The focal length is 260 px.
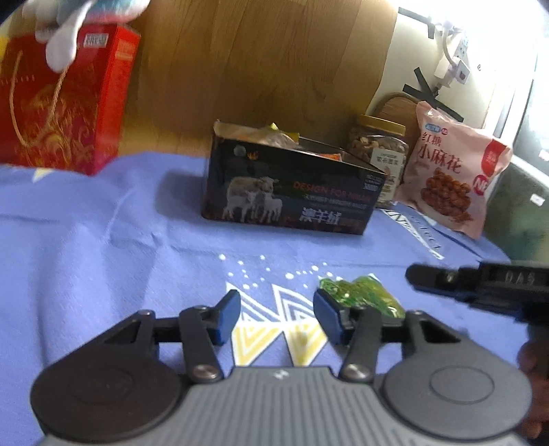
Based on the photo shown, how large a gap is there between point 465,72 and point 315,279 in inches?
20.86

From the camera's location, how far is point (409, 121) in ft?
1.425

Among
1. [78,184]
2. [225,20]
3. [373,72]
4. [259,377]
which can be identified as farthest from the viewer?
[373,72]

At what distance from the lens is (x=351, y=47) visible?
332 millimetres

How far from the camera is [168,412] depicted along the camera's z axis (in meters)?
0.043

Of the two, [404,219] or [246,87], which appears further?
[404,219]

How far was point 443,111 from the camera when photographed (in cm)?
45.4

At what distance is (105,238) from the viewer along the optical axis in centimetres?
16.8

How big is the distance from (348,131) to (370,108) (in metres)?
0.066

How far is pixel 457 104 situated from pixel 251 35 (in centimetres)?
50.1

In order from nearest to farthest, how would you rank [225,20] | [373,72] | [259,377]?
[259,377] < [225,20] < [373,72]

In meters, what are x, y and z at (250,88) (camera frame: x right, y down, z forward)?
(-0.047, -0.233, 0.354)

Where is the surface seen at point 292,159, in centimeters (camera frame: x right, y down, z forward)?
(1.1, -7.2, 23.3)

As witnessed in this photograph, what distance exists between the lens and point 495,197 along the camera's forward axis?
0.496 meters

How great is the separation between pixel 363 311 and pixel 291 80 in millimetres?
383

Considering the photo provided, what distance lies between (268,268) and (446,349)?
0.505 feet

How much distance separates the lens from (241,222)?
0.255 meters

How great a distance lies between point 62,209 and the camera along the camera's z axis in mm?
171

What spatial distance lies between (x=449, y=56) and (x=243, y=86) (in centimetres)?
39.4

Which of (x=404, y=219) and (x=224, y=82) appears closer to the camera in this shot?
(x=224, y=82)

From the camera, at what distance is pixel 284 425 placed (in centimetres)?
4.0

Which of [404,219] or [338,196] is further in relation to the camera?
[404,219]

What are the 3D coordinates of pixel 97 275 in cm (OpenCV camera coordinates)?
(-12.3, 2.6, 13.8)
